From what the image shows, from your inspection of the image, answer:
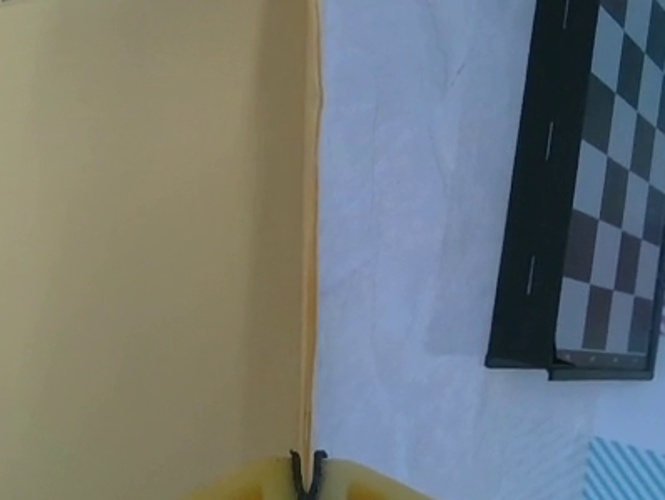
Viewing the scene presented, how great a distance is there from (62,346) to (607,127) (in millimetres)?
346

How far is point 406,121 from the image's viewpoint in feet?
1.069

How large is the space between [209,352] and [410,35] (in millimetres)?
216

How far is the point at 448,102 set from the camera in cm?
35.2

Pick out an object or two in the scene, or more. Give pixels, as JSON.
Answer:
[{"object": "paper box", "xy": [107, 268]}]

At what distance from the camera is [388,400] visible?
1.093 ft

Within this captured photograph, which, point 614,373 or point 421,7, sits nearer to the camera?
point 421,7

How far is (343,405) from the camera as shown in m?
0.307

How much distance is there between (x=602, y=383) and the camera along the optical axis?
538 millimetres

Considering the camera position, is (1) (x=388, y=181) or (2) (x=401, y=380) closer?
(1) (x=388, y=181)

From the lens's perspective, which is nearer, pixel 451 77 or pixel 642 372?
pixel 451 77

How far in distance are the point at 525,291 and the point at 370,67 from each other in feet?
0.554

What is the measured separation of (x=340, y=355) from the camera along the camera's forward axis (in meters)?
0.303

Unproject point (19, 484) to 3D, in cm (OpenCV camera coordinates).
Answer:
(-9.7, 7.2, 19.7)

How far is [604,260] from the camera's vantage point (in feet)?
1.379

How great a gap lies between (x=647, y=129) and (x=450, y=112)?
186 mm

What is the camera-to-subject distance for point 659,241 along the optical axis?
49.6 cm

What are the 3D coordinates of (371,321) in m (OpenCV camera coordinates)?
(0.019, 0.035, 0.318)
